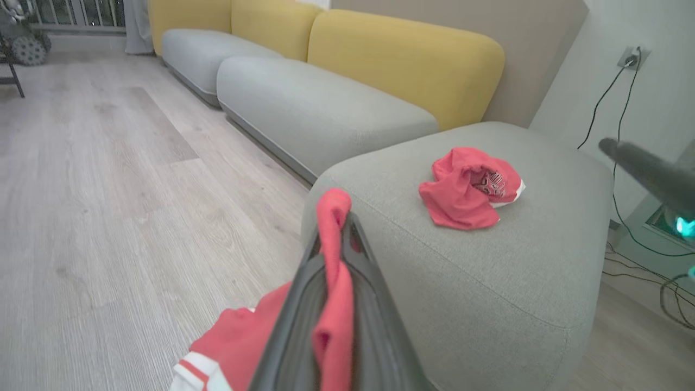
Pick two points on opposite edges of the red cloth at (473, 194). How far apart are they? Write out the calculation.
Actual span ≈ 14.7 cm
Edge pixels: (434, 163), (497, 213)
Span in pixels = √((497 - 434)² + (213 - 163)²) = 80 px
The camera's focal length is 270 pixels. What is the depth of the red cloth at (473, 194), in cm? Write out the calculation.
Distance from the camera = focal length × actual span / span in pixels = 270 × 14.7 / 80 = 49.6 cm
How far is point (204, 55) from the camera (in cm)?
154.4
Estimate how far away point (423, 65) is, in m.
1.207
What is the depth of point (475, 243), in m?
0.434
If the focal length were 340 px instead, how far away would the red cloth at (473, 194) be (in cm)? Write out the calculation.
Distance from the camera = focal length × actual span / span in pixels = 340 × 14.7 / 80 = 62.5 cm
